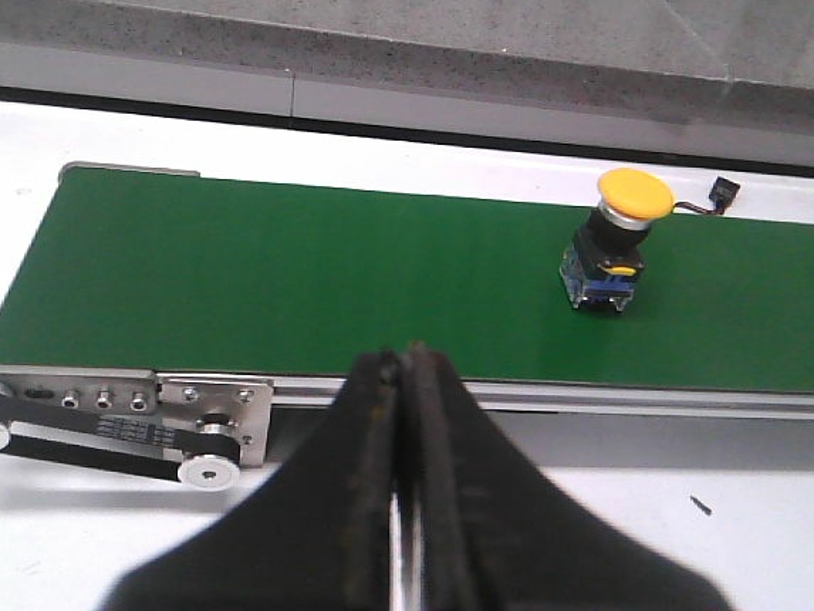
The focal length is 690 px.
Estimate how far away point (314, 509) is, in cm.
6.7
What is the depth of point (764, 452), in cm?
42.6
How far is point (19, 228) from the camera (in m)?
0.466
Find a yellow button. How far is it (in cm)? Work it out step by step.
Pixel: (639, 195)
Opposite edges: (598, 181), (672, 206)
Size in pixels = √((672 - 598)² + (206 - 181)²) = 78 px
Physical size ≈ 3.8 cm
Depth = focal length · physical size / size in pixels = 690 · 3.8 / 78 = 33.6 cm
